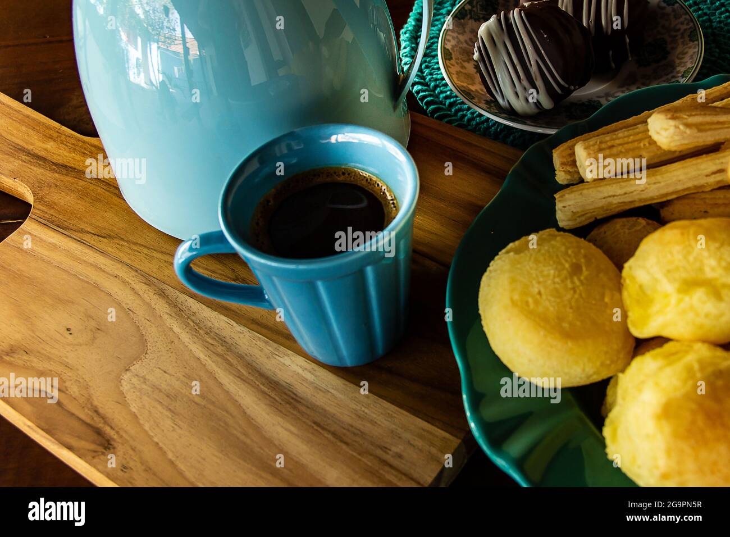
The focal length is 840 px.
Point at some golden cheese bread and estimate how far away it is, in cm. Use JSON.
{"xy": [555, 310], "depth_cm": 31.7}
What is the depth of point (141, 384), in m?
0.374
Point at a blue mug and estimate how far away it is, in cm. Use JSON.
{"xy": [319, 286], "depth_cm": 31.9}
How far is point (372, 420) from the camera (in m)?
0.358
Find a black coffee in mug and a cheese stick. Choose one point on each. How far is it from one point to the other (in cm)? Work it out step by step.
Black coffee in mug: at (320, 212), depth ≈ 35.4 cm
Cheese stick: at (626, 153), depth ≈ 36.7 cm
Difference in the image plane ≈ 13.6 cm
Depth difference = 36.7 - 35.4 = 1.3 cm
Total distance = √(difference in the image plane² + depth difference²) = √(13.6² + 1.3²) = 13.7 cm
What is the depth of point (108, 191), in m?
0.457
